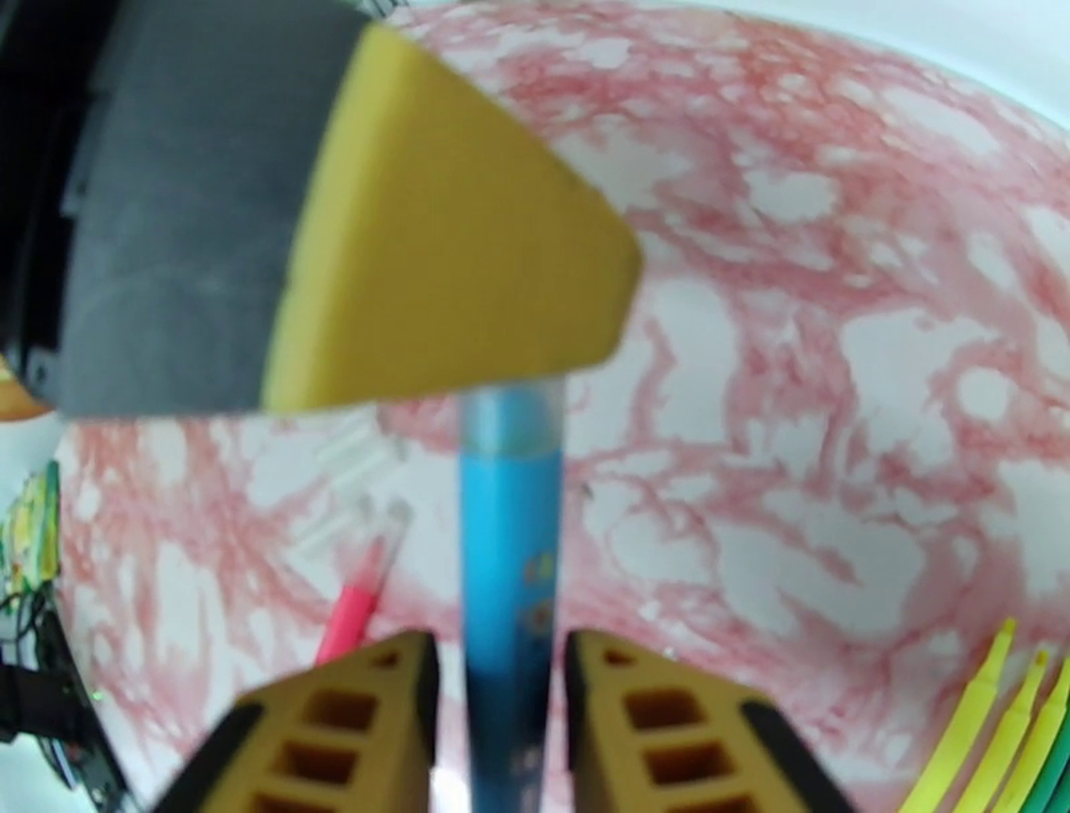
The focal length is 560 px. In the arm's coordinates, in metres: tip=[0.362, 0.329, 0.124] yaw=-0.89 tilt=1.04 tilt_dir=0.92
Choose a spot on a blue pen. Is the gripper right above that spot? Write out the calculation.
Blue pen: pixel (507, 563)
Going straight down, the gripper lands at: (518, 663)
Error right in the picture ≈ 0.008 m
Error up in the picture ≈ 0.014 m
Picture right, in the arm's axes = (cos(yaw), sin(yaw)) = (cos(-0.89), sin(-0.89)) = (0.629, -0.777)
Picture up, in the arm's axes = (-sin(yaw), cos(yaw)) = (0.777, 0.629)
Move = error right × picture right + error up × picture up = 0.008 × (0.629, -0.777) + 0.014 × (0.777, 0.629) = (0.016, 0.003) m
New position = tip + move = (0.362, 0.329) + (0.016, 0.003) = (0.378, 0.332) m
Length of the move = √(0.016² + 0.003²) = 0.016 m
Lined up (within 0.02 m)? 0.016 < 0.02, so yes
